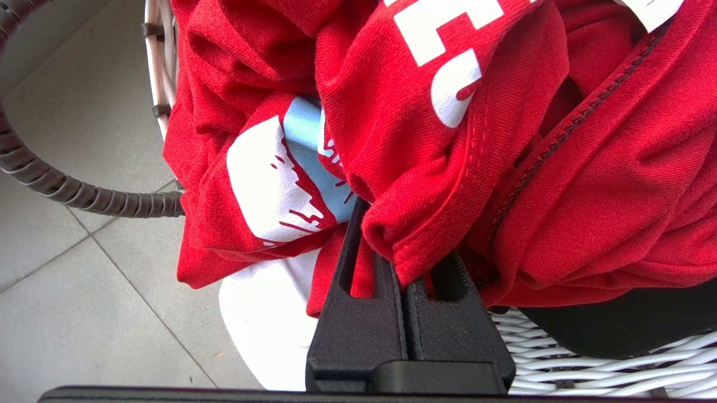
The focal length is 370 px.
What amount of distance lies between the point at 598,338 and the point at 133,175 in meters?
0.623

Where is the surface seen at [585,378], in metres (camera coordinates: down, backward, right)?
(0.099, -0.205, 0.130)

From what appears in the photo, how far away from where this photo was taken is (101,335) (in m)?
0.712

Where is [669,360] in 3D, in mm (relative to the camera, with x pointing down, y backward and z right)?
(84, -193, 168)

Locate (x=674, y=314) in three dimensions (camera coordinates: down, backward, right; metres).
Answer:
(0.056, -0.184, 0.162)

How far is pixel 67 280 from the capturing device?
666 mm

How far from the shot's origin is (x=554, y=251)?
0.333ft

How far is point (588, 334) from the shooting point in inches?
7.93

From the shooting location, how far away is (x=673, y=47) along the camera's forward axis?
0.284 feet

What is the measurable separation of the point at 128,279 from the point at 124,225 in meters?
0.108

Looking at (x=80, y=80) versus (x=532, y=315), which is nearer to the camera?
(x=532, y=315)

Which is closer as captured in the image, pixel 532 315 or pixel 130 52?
pixel 532 315

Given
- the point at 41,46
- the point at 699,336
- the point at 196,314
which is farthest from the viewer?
the point at 196,314

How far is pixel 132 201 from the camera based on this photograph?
0.186 m

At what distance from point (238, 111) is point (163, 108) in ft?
0.321

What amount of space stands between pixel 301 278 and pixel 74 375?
0.902 m

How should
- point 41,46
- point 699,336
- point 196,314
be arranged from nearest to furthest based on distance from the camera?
1. point 699,336
2. point 41,46
3. point 196,314

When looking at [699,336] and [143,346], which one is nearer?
[699,336]

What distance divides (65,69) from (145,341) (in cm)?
49.8

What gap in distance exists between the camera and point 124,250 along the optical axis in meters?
0.626

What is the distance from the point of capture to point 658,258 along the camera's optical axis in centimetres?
10.8

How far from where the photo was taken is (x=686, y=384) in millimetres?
183

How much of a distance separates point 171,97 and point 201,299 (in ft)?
1.775
